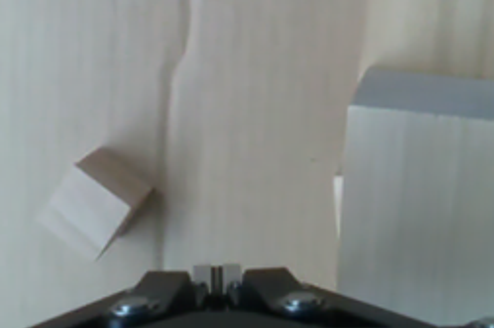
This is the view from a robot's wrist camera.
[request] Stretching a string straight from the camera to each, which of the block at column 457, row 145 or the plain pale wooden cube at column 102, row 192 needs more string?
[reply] the plain pale wooden cube
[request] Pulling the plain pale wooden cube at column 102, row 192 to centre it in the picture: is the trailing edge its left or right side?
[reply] left
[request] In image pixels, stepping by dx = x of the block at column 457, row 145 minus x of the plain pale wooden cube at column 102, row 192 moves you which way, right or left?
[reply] right
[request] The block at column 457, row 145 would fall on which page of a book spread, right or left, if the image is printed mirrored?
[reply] left
